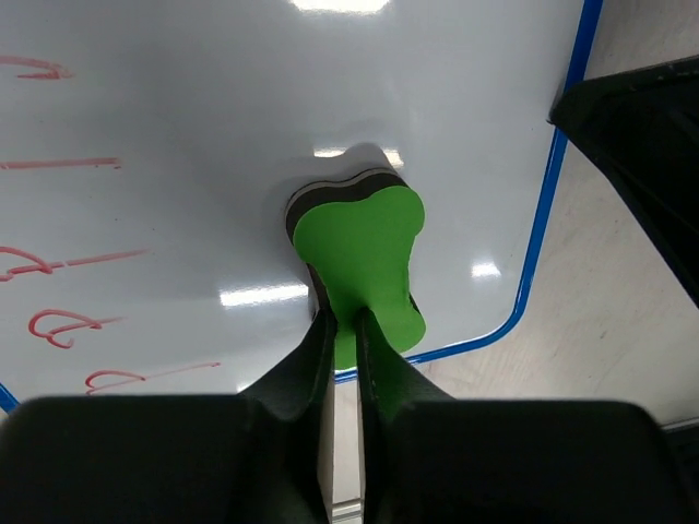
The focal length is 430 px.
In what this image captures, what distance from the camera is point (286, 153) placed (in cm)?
12.9

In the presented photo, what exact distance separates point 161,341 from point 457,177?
124mm

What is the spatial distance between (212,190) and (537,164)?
0.366 feet

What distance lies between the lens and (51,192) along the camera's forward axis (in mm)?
120

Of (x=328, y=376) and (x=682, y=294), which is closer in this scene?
(x=328, y=376)

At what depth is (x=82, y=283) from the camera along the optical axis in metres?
0.139

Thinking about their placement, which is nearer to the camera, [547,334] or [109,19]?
[109,19]

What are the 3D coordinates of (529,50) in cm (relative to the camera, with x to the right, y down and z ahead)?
(5.3, -6.5, 12.6)

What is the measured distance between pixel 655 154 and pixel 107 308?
6.90 inches

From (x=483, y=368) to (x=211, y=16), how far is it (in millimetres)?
195

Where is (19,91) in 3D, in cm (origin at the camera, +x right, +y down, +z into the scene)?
(-8.1, -4.3, 10.4)

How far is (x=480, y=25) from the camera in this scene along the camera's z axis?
0.389 ft

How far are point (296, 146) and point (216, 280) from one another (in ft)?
0.182

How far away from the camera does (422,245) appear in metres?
0.162

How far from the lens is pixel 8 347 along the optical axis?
14.7 cm

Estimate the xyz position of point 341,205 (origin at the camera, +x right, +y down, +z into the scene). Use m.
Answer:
(-0.003, -0.019, 0.128)

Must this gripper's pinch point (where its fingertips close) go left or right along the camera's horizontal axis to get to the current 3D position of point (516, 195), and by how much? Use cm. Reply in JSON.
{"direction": "right", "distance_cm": 6.2}

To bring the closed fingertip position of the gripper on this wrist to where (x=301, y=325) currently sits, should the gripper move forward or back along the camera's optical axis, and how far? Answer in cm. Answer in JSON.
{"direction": "forward", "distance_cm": 2.3}

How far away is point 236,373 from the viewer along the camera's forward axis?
0.593 ft

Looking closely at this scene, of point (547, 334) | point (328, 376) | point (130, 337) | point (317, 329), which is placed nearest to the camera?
point (328, 376)

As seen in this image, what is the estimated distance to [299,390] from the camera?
0.260ft

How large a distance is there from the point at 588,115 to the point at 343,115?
0.074m

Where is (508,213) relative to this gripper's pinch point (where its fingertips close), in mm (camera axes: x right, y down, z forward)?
(61, -38, 13)

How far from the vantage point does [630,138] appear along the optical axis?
119mm

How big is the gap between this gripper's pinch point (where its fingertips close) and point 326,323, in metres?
0.024

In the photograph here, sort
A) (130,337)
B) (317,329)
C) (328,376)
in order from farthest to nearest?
(130,337) > (317,329) > (328,376)

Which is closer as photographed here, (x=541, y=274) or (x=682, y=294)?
(x=541, y=274)
